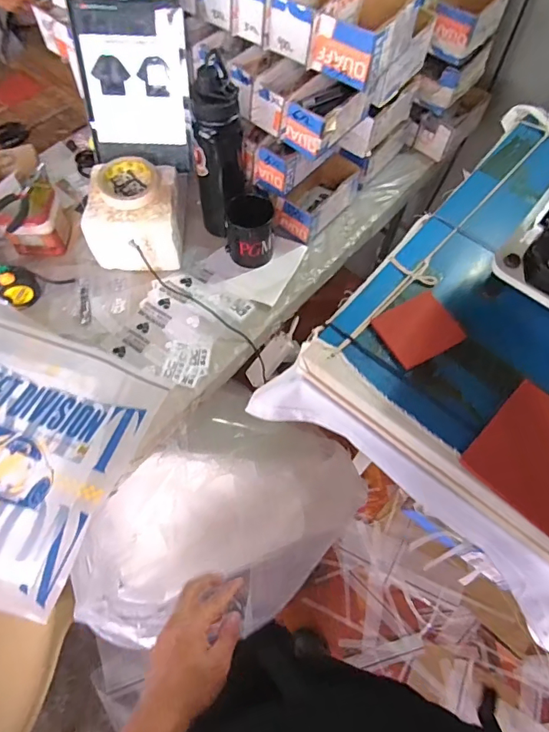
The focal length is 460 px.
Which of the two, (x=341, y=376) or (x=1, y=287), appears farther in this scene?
(x=1, y=287)

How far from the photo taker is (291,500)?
80.9 centimetres

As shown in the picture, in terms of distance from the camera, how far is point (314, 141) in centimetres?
70.3

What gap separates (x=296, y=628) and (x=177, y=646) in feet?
2.873

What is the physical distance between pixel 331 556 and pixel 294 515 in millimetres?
568

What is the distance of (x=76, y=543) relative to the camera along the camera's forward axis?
0.603m

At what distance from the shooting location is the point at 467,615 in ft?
4.027

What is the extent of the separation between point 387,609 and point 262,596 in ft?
2.470

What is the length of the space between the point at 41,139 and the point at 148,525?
83.2cm

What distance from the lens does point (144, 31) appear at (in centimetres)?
68.2

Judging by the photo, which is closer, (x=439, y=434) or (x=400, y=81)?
(x=439, y=434)

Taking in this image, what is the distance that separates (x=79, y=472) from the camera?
0.629 metres

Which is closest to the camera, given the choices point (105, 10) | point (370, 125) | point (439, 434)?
point (439, 434)

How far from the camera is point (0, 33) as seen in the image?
1.078 meters

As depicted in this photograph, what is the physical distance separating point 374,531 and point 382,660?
0.325 metres

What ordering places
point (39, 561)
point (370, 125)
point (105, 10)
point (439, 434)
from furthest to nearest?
point (370, 125) > point (105, 10) > point (39, 561) > point (439, 434)

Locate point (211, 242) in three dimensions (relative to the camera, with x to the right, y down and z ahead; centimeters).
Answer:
(-11.6, -22.5, 84.7)

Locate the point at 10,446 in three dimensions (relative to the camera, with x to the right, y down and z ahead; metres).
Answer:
(-0.356, 0.109, 0.618)

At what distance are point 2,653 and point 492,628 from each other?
1.171 meters

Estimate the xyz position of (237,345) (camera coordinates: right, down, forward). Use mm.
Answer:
(-61, -32, 750)

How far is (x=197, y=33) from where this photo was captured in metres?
0.782

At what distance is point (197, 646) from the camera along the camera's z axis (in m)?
0.449

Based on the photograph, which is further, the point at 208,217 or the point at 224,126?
the point at 208,217
